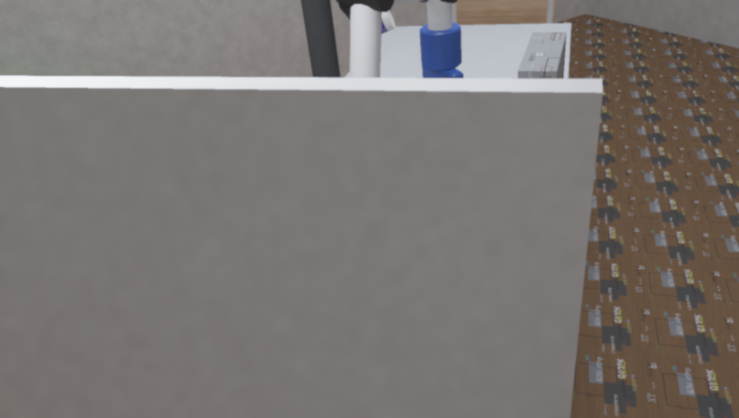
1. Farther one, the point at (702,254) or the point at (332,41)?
the point at (702,254)
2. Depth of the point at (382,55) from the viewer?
201.8cm
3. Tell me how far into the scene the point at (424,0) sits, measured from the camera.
105.5cm
